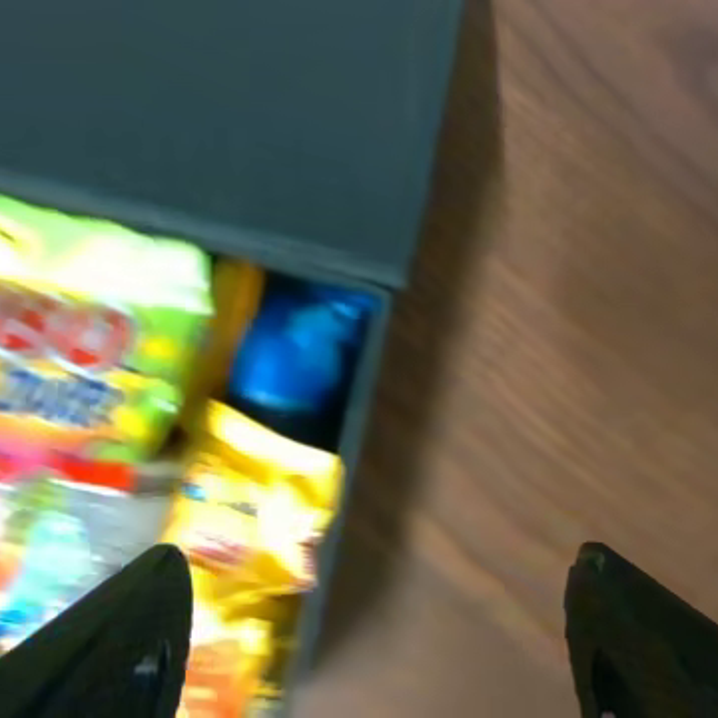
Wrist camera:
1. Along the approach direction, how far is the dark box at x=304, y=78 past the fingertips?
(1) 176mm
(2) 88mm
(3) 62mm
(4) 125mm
(1) 176mm
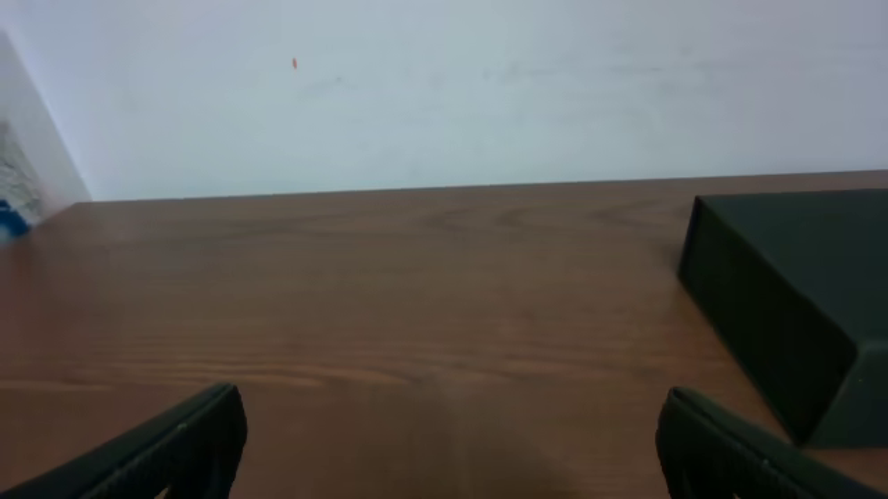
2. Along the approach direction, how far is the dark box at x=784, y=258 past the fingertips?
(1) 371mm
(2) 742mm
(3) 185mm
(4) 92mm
(3) 185mm
